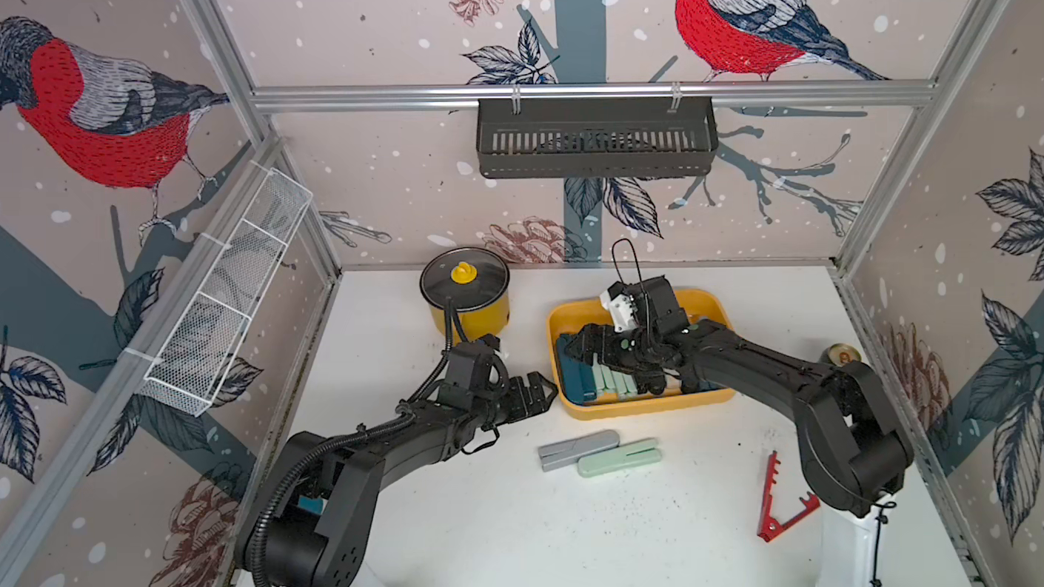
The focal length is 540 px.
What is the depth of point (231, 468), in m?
0.915
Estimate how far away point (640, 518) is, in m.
0.868
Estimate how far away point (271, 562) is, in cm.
45.4
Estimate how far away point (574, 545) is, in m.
0.847
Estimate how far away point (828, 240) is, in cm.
122.5
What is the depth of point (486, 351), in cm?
76.4
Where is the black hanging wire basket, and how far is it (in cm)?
(552, 138), 108.2 cm
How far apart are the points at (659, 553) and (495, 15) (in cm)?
89.8
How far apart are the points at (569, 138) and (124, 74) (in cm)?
69.3
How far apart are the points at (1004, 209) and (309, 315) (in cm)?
128.6
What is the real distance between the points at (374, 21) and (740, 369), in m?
0.784
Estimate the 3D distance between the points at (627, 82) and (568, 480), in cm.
70.6
